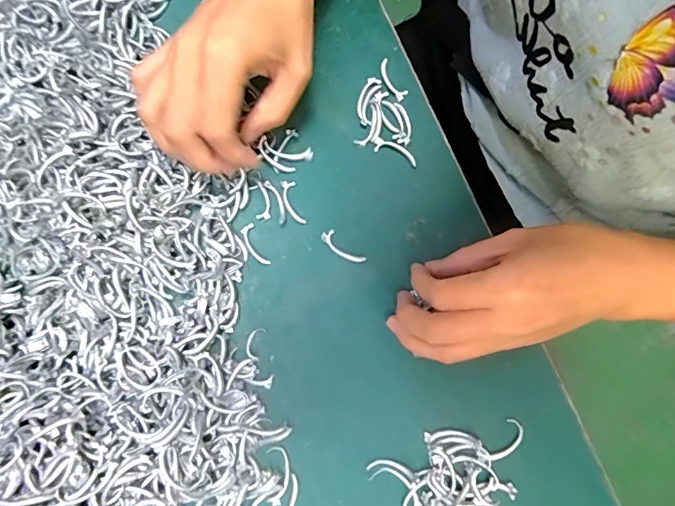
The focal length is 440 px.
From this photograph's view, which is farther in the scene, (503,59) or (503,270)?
(503,59)

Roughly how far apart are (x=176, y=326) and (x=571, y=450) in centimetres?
24.8

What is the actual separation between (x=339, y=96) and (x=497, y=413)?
228mm

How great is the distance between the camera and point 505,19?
0.887ft

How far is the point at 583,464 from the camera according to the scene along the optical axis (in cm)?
24.4

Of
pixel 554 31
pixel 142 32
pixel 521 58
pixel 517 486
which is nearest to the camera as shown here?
pixel 554 31

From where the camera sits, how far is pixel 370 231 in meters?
0.29

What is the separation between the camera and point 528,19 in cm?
24.0

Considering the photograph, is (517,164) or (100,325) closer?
(100,325)

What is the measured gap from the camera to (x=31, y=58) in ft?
1.05

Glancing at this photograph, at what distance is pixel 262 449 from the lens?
10.57 inches

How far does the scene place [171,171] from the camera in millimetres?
297

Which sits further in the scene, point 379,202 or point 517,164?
point 517,164

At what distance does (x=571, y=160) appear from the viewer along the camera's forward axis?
25.7 cm

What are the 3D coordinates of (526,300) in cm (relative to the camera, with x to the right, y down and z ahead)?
(9.4, 2.4, 21.1)

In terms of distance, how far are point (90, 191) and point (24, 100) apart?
0.07 metres

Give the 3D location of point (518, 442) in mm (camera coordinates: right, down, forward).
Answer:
(106, 111, 249)

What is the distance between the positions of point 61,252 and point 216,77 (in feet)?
0.53

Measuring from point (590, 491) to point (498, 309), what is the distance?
0.421ft

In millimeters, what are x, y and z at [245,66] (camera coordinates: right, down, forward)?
(-46, -95, 232)

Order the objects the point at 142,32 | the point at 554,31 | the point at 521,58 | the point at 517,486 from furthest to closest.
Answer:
1. the point at 142,32
2. the point at 521,58
3. the point at 517,486
4. the point at 554,31

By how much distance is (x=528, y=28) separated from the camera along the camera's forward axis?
0.811 feet

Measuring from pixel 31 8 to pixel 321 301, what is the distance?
0.29 meters
